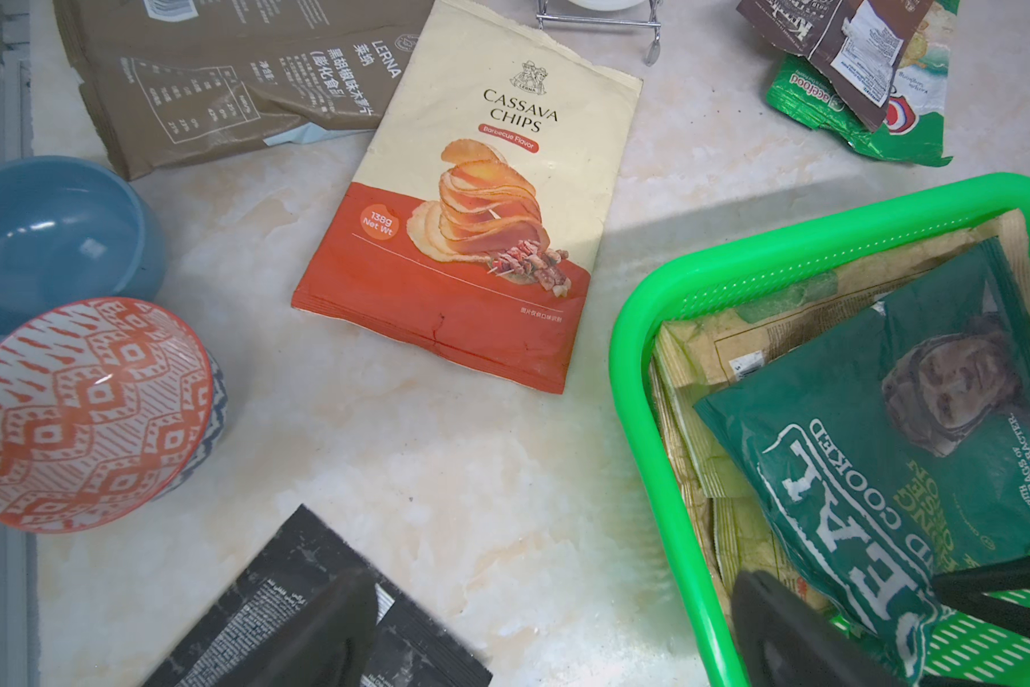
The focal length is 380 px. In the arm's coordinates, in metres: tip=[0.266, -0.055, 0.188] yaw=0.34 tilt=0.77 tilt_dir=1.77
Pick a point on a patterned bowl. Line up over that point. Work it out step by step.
Patterned bowl: at (87, 410)
Spot straight below the gripper: (509, 519)
Error right in the picture ≈ -0.223 m
Error up in the picture ≈ 0.058 m
Picture right, in the arm's axes = (cos(yaw), sin(yaw)) = (cos(0.34), sin(0.34)) = (0.943, 0.333)
Picture up, in the arm's axes = (-sin(yaw), cos(yaw)) = (-0.333, 0.943)
Move = error right × picture right + error up × picture up = -0.223 × (0.943, 0.333) + 0.058 × (-0.333, 0.943) = (-0.230, -0.020) m
Goal = tip + move = (0.266, -0.055) + (-0.230, -0.020) = (0.036, -0.075) m
Distance to move = √((-0.230)² + (-0.020)²) = 0.231 m
Already lined up (within 0.02 m)? 0.231 ≥ 0.02, so no
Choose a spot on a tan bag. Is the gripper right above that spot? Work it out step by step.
Tan bag: at (813, 299)
Spot straight below the gripper: (509, 519)
Error right in the picture ≈ 0.192 m
Error up in the picture ≈ 0.128 m
Picture right, in the arm's axes = (cos(yaw), sin(yaw)) = (cos(0.34), sin(0.34)) = (0.943, 0.333)
Picture up, in the arm's axes = (-sin(yaw), cos(yaw)) = (-0.333, 0.943)
Move = error right × picture right + error up × picture up = 0.192 × (0.943, 0.333) + 0.128 × (-0.333, 0.943) = (0.138, 0.185) m
Goal = tip + move = (0.266, -0.055) + (0.138, 0.185) = (0.404, 0.130) m
Distance to move = √(0.138² + 0.185²) = 0.231 m
Lined up (within 0.02 m)? 0.231 ≥ 0.02, so no
